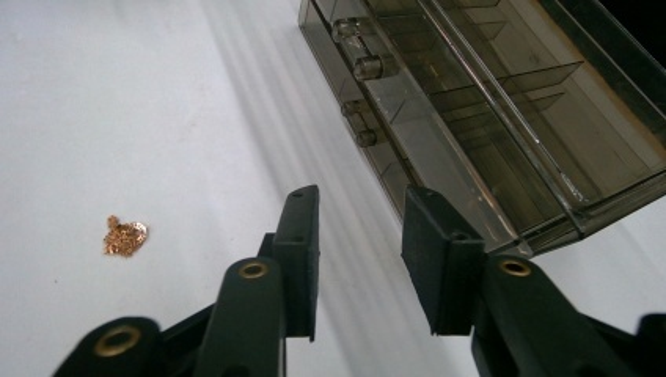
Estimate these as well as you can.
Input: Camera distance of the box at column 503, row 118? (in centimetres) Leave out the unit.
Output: 14.0
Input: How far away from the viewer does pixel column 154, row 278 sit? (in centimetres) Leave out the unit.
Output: 17.6
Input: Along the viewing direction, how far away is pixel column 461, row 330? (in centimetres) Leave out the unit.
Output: 7.7
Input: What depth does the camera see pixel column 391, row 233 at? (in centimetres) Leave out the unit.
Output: 22.0
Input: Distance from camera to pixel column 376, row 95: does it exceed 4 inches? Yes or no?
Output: Yes
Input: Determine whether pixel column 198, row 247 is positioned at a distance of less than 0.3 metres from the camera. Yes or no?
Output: Yes
